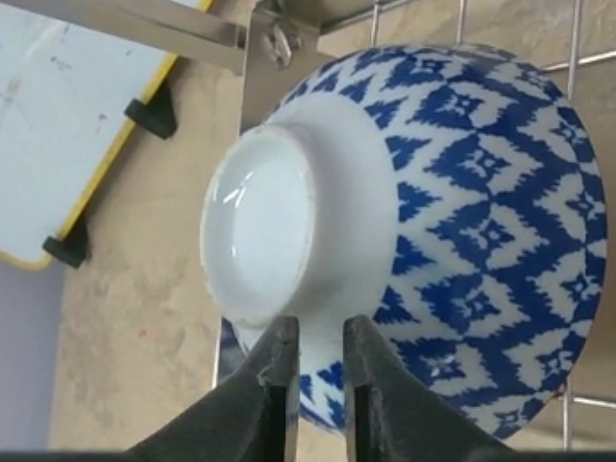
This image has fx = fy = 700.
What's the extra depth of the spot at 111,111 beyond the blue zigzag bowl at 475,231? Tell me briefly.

Around 313mm, I think.

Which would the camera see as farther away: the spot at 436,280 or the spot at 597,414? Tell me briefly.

Farther: the spot at 597,414

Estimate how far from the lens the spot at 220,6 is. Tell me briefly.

About 426mm.

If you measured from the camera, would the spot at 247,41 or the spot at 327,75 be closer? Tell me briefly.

The spot at 327,75 is closest.

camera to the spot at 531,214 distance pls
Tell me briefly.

Somewhere near 149mm.

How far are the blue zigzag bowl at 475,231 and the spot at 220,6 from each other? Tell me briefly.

roughly 321mm

